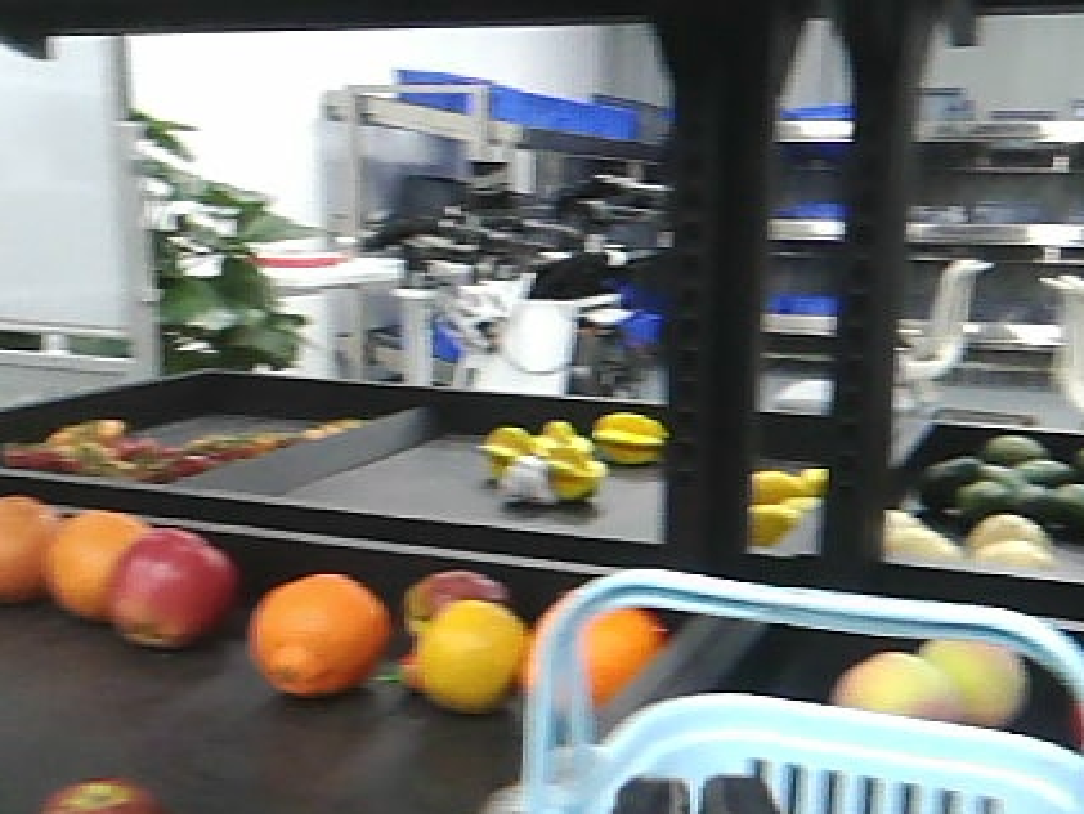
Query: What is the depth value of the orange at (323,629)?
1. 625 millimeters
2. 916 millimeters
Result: 2
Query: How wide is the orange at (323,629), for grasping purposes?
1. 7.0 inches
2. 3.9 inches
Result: 2
